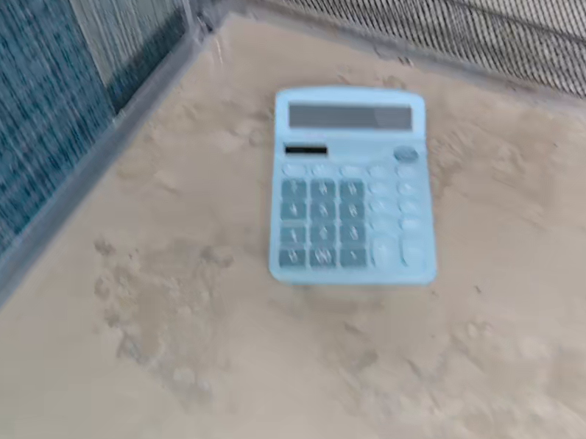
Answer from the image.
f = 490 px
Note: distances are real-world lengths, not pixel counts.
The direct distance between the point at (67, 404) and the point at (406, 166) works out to 26.2 centimeters.
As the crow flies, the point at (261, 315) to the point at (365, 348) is 7.2 centimeters.
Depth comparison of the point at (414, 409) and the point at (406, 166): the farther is the point at (406, 166).
